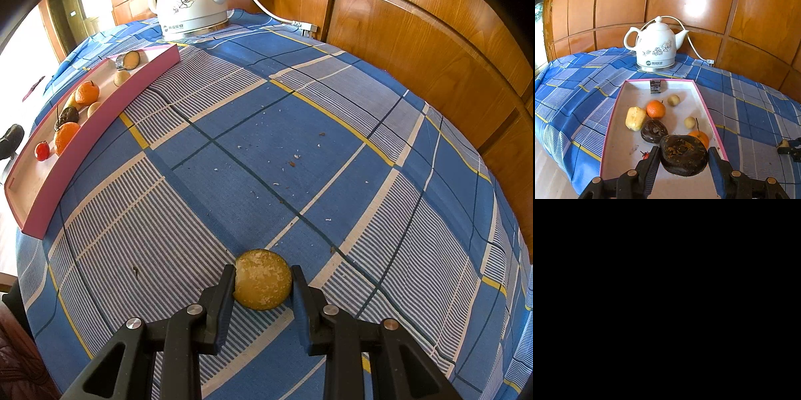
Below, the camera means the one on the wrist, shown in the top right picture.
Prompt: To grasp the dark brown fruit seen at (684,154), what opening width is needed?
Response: 4 centimeters

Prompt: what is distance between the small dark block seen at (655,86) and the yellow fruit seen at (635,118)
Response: 11 centimeters

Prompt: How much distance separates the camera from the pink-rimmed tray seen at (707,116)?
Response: 24 centimeters

